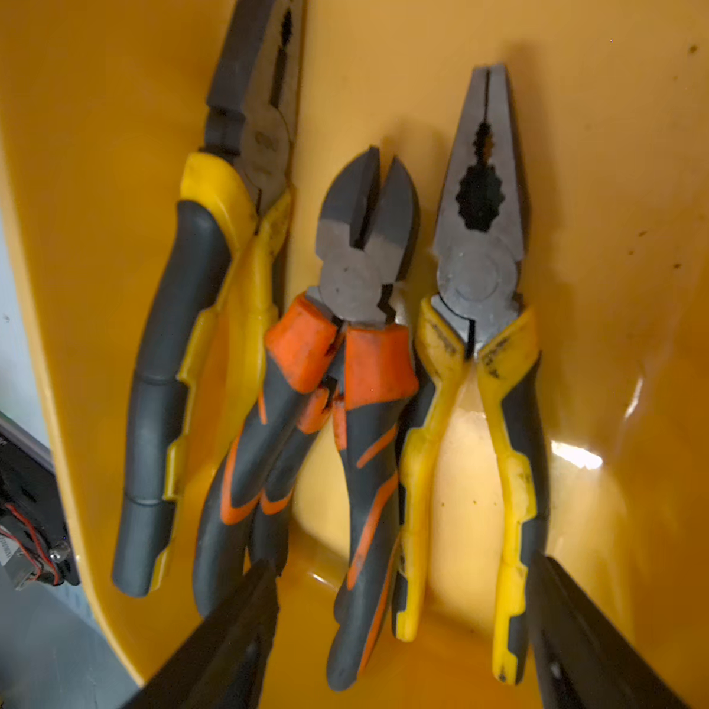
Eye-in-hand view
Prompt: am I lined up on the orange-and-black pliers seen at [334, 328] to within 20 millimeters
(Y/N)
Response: N

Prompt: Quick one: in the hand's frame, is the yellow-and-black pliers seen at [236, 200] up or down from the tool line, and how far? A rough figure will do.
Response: Go 0.07 meters up.

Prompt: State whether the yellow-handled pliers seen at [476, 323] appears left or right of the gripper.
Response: Looks like right.

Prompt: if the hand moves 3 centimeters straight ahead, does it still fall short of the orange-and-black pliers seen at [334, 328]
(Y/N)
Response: Y

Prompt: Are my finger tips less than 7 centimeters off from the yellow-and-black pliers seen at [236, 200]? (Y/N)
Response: N

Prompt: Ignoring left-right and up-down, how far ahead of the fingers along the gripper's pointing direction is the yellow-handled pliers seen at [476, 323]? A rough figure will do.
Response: 0.04 meters along the approach axis.

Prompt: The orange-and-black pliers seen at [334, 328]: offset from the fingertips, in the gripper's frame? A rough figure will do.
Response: Shift 0.02 meters left, 0.04 meters up and 0.04 meters forward.

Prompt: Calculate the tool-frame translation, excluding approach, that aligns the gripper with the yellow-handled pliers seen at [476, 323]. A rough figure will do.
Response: The in-plane displacement from the gripper axis to the yellow-handled pliers seen at [476, 323] amounts to 0.02 meters right and 0.05 meters up.

